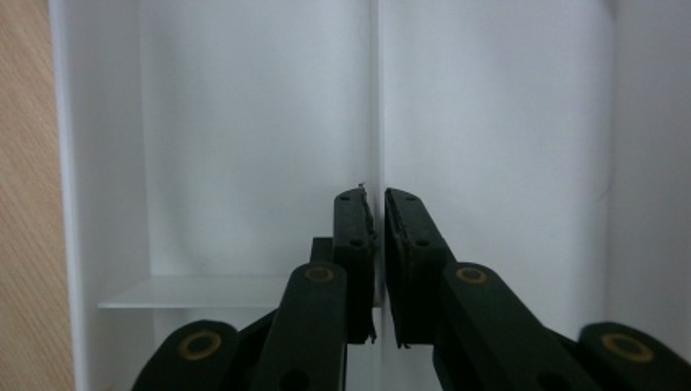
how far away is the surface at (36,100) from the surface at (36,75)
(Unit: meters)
Looks like 0.008 m.
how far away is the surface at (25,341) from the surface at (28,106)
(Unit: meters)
Looks like 0.084 m.
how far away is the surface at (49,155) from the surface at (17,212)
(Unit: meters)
Looks like 0.022 m.
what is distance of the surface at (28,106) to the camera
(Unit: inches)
4.6 in.
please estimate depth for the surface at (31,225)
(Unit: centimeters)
The camera is 12.1 cm from the surface at (31,225).
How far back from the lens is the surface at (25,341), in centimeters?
Its depth is about 12.8 cm.
